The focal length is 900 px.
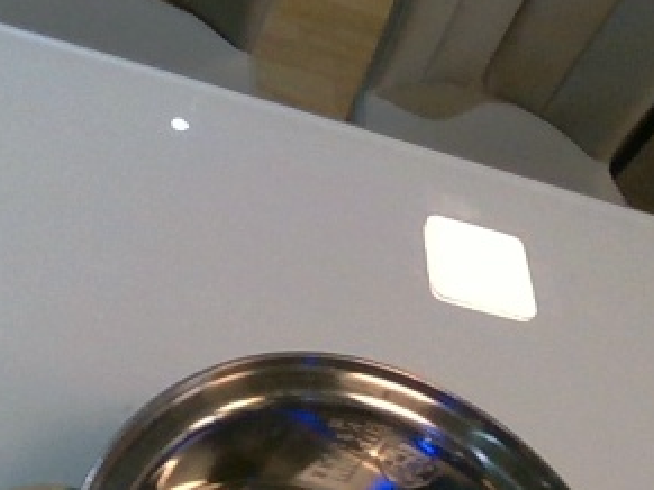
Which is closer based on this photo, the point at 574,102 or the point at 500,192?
the point at 500,192

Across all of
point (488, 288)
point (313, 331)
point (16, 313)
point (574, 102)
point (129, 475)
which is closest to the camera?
point (129, 475)

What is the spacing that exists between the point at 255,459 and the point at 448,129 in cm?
113.6

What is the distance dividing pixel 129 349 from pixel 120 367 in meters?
0.016

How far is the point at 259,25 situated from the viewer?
139.4 cm

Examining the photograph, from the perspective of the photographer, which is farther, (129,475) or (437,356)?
(437,356)

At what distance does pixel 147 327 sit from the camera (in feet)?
1.832

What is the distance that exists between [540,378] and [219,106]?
1.103 feet

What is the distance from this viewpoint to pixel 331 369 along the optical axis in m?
0.392

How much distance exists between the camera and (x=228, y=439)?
1.214 ft

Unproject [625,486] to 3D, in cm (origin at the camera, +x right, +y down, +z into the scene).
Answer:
(19.9, 16.2, 60.7)

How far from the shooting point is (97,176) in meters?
0.644

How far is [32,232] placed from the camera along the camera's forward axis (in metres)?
0.582

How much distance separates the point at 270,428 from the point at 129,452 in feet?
0.225

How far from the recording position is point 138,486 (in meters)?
0.334

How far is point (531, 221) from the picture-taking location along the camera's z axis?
78.8 centimetres

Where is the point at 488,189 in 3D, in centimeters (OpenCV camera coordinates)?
(13.7, -4.5, 80.3)

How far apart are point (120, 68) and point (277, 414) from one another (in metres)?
0.452

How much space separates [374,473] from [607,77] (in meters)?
1.243

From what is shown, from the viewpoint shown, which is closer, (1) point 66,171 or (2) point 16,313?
(2) point 16,313

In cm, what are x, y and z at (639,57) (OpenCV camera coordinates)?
(47.5, -28.3, 147.7)

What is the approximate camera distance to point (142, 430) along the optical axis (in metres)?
0.340

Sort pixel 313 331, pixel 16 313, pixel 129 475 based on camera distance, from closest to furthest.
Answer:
pixel 129 475 < pixel 16 313 < pixel 313 331
